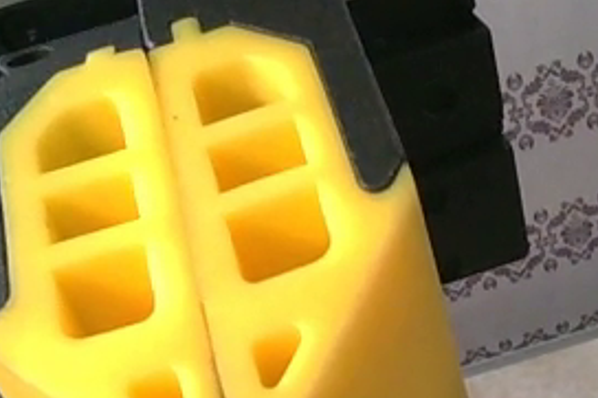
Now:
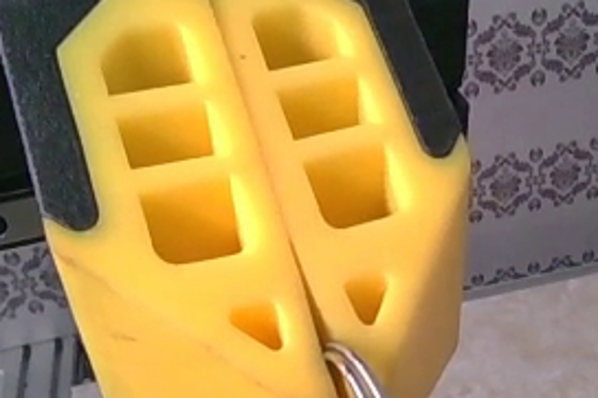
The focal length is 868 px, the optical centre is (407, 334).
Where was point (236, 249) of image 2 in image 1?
moved
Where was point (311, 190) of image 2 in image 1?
moved
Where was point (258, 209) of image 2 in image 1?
moved
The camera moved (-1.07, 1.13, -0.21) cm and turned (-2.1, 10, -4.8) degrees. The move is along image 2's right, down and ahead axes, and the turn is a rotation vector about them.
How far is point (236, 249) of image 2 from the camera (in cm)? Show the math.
Same point in image 1: it moved, so can't triangulate
Depth ~ 10.5 cm
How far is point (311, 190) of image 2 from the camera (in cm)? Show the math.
Same point in image 1: it moved, so can't triangulate
Depth ~ 10.1 cm
